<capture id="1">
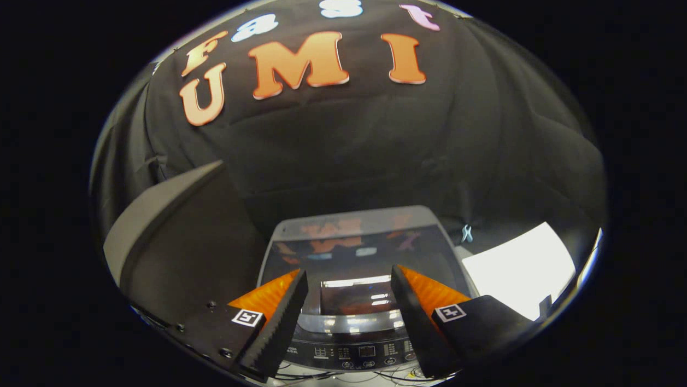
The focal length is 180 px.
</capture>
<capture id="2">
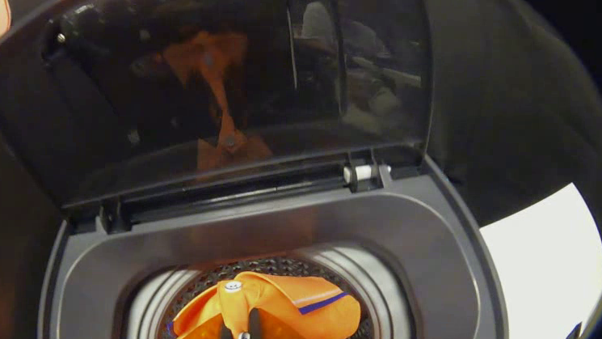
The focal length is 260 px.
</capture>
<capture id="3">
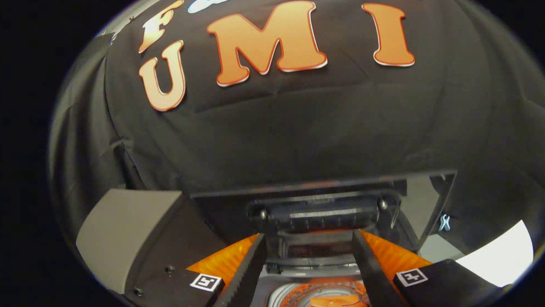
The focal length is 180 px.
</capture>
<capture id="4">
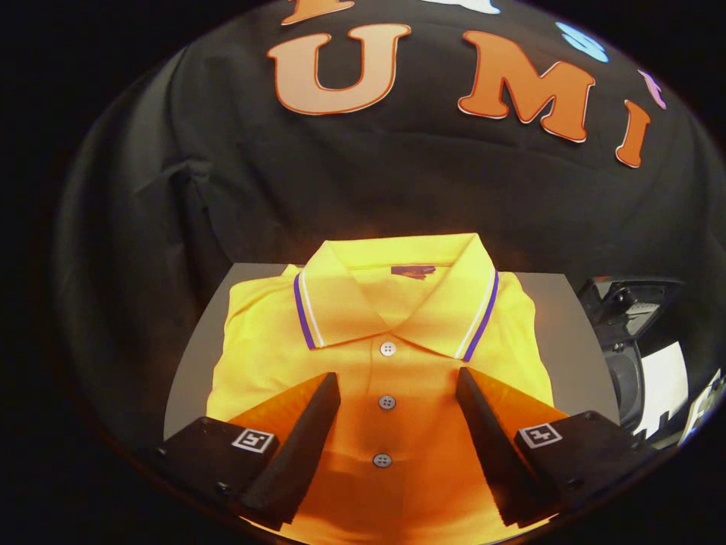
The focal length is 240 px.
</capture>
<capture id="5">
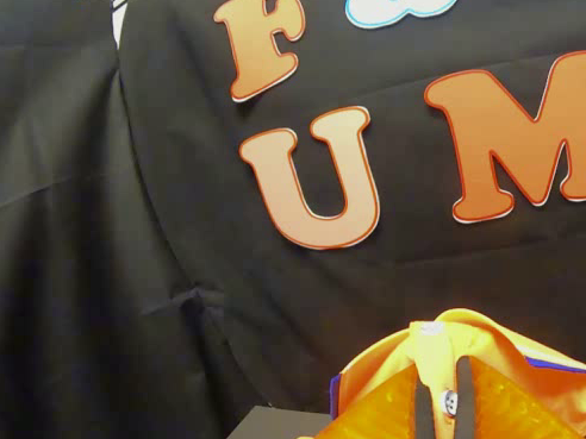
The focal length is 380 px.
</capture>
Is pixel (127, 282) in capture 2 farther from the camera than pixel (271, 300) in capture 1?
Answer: Yes.
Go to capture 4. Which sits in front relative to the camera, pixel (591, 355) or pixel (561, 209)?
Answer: Pixel (591, 355).
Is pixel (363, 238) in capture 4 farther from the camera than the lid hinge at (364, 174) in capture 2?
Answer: Yes.
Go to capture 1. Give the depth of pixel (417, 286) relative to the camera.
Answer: Roughly 10.4 centimeters.
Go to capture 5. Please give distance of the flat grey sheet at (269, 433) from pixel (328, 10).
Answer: Roughly 92.6 centimeters.
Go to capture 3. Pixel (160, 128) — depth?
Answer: Roughly 76.5 centimeters.
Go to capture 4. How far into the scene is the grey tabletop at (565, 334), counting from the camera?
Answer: Roughly 17.1 centimeters.
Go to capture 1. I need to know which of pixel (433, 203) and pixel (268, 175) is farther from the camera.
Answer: Pixel (433, 203).
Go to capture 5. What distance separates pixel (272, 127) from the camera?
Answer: Roughly 85.9 centimeters.
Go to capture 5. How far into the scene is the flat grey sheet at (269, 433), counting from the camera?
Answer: Roughly 51.0 centimeters.
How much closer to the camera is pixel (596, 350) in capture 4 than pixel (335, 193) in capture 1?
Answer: 65.1 centimeters.
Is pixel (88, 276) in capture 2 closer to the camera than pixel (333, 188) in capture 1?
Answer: Yes.
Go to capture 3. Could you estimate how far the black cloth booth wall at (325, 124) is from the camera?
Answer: Roughly 59.0 centimeters.
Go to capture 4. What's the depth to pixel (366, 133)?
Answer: Roughly 49.5 centimeters.
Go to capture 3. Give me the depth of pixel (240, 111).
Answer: Roughly 63.3 centimeters.
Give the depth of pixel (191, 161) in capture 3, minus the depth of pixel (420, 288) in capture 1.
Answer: 71.1 centimeters.
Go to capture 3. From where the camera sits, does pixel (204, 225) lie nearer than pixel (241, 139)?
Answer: Yes.
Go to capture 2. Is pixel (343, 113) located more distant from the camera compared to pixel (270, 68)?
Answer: Yes.
